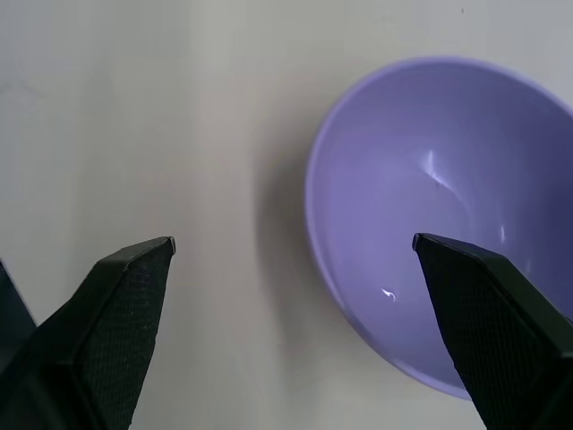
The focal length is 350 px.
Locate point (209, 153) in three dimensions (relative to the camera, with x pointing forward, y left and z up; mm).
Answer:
(177, 36, 30)

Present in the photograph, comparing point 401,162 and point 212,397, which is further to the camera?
point 401,162

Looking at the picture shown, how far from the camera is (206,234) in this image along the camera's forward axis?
16.6 centimetres

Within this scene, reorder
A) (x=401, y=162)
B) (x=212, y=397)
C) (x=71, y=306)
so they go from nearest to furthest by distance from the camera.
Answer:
(x=71, y=306) < (x=212, y=397) < (x=401, y=162)

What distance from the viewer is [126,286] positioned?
0.235 ft

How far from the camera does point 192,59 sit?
0.626 ft

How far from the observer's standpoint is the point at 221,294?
15.9 cm

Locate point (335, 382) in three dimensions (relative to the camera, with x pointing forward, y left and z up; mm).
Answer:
(151, -23, -72)

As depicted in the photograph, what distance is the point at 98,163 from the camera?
170 mm

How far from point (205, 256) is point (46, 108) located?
11.0 centimetres

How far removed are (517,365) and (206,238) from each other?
0.427ft

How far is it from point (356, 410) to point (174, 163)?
0.139m

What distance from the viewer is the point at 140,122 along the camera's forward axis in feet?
0.585

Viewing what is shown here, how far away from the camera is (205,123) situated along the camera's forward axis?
0.182m

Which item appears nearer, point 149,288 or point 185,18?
point 149,288

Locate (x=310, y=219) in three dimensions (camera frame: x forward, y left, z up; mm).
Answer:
(134, -11, -2)

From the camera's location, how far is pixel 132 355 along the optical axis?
0.236 feet

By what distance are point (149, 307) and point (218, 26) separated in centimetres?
17.3

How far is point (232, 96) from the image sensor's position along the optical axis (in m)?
0.187

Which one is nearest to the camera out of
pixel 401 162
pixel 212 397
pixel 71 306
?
pixel 71 306

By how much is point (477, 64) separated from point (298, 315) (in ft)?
0.435

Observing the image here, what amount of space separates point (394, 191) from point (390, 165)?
1.3cm

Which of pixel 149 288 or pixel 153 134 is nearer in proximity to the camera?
pixel 149 288
